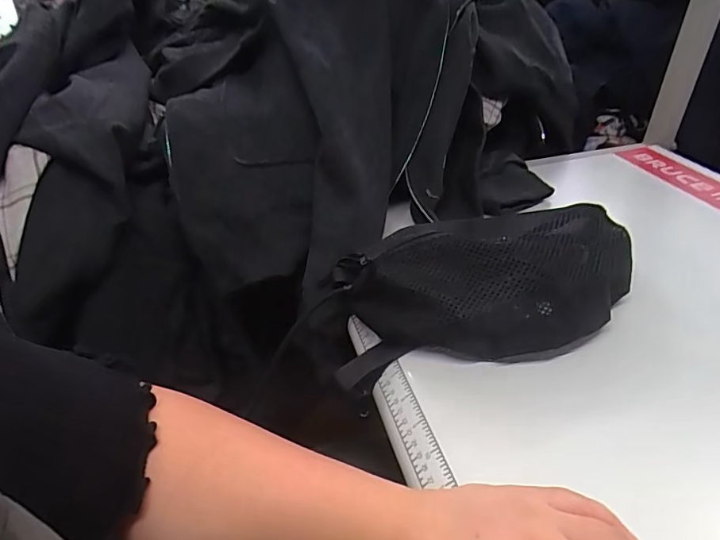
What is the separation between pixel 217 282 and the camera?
53.3 cm

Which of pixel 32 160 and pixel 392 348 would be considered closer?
pixel 392 348

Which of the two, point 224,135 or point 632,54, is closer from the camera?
point 224,135

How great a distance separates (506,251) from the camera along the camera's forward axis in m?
0.38

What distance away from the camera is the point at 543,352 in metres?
0.39

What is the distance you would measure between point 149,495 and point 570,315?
12.68 inches

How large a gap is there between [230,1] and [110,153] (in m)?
0.24

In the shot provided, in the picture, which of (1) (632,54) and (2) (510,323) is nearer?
(2) (510,323)

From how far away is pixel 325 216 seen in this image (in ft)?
1.66

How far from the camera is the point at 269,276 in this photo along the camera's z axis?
1.658 ft

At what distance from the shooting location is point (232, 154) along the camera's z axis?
0.51 meters

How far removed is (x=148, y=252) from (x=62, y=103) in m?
0.19

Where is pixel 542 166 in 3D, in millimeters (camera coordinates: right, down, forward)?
(263, -149, 693)

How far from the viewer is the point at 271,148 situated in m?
0.50

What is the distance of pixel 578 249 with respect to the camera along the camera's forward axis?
0.40m

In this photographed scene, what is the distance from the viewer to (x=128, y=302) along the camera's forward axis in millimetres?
556

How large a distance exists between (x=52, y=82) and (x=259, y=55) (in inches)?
10.89

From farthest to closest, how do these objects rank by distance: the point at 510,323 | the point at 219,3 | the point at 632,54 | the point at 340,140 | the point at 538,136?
the point at 632,54, the point at 538,136, the point at 219,3, the point at 340,140, the point at 510,323

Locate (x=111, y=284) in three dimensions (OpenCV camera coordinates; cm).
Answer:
(-28.2, 1.7, 54.5)

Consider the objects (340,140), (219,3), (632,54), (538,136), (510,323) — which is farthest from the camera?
(632,54)

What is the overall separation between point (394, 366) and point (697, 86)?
66.1cm

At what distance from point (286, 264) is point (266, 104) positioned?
174 mm

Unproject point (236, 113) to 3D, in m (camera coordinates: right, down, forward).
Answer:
(-0.133, -0.170, 0.520)
